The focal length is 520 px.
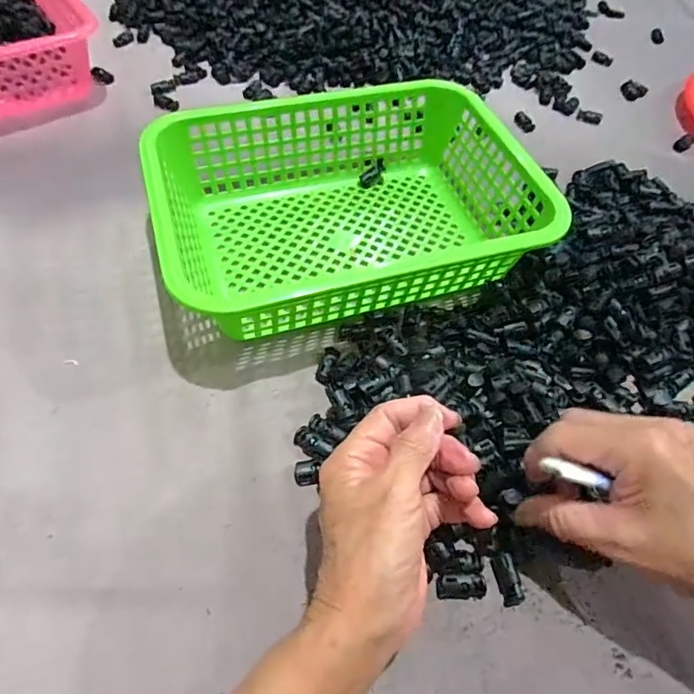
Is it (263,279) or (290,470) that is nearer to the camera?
(290,470)

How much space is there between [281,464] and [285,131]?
11.71 inches

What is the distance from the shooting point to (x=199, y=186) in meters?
0.47

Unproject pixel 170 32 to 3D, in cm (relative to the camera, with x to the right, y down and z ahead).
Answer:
(-22.3, -39.8, 65.7)

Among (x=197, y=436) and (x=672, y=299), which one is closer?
(x=197, y=436)

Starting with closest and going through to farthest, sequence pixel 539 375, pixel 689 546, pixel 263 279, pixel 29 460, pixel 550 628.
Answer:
pixel 689 546, pixel 550 628, pixel 29 460, pixel 539 375, pixel 263 279

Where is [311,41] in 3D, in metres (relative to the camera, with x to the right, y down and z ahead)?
(-0.043, -0.372, 0.633)

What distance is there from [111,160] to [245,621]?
1.414ft

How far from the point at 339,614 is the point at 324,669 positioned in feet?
0.07

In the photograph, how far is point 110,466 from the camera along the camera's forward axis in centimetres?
33.6

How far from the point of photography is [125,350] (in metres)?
0.39

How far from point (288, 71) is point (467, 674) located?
2.038 feet

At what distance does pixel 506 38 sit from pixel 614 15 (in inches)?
10.82

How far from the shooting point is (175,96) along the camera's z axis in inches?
23.02

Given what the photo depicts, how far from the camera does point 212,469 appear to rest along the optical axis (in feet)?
1.11

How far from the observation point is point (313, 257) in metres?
0.45

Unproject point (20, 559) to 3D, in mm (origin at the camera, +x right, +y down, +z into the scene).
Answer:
(-187, 122, 298)

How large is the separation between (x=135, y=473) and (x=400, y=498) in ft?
0.61

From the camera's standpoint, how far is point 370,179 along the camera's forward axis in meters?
0.51

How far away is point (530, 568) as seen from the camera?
1.016 feet

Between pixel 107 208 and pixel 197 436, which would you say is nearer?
pixel 197 436

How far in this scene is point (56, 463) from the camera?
33.5cm

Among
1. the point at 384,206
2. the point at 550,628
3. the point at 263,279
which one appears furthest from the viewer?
the point at 384,206
